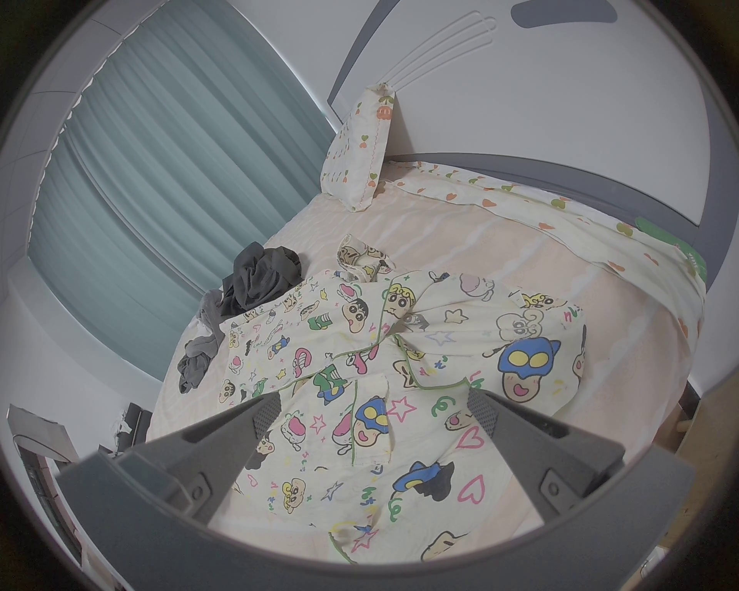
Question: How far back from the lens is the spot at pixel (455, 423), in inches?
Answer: 5 inches.

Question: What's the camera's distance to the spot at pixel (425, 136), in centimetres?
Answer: 49 centimetres.

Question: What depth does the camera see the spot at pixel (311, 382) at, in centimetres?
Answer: 25 centimetres.

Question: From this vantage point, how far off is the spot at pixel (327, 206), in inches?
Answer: 32 inches.

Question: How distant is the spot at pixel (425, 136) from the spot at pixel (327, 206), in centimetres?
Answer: 48 centimetres.

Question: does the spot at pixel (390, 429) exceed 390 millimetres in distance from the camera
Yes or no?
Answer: No.

